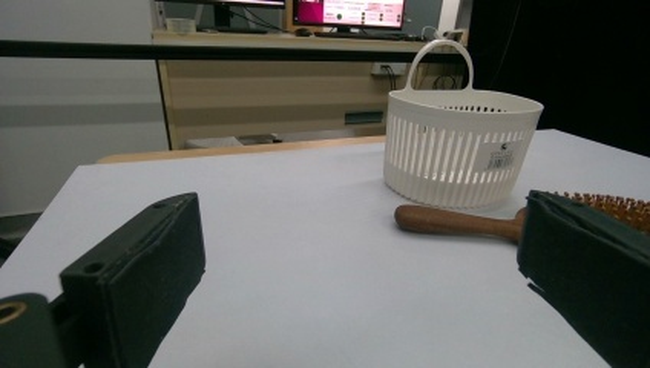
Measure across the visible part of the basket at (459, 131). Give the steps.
True size ≈ 14.5 cm
Opposite edges: (389, 104), (525, 155)
Size in pixels = √((525 − 389)² + (155 − 104)²) = 145 px
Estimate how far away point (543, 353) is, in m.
0.187
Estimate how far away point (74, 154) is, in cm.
124.2
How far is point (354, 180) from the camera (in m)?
0.395
